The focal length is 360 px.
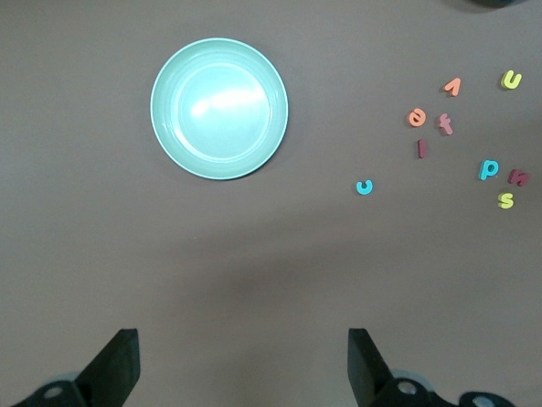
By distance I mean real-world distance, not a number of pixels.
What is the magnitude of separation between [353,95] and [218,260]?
1.081 feet

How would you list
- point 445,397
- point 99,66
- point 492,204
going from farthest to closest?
point 445,397, point 492,204, point 99,66

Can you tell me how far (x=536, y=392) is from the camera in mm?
628

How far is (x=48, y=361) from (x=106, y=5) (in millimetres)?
569

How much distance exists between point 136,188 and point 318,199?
0.283 metres

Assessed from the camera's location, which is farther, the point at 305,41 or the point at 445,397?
the point at 445,397

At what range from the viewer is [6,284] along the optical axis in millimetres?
558

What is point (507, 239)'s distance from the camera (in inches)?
22.91

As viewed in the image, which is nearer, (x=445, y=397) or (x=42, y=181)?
(x=42, y=181)

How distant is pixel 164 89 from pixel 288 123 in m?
0.187

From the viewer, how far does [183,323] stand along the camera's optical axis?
58.1cm

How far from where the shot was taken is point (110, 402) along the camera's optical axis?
12.2 cm

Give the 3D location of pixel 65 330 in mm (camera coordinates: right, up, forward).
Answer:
(-338, -209, 574)

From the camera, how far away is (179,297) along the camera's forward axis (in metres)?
0.573

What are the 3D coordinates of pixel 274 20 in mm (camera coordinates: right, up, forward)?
(5, 267, 514)

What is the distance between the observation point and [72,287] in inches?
22.17

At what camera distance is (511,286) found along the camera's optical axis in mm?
595

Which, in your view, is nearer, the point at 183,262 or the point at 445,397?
the point at 183,262

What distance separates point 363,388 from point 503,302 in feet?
1.978

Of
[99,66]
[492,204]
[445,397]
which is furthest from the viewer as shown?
[445,397]

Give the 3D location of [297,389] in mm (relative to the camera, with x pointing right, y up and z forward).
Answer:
(46, -319, 608)

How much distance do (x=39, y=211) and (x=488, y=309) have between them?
0.749 metres

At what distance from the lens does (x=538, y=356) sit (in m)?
0.617
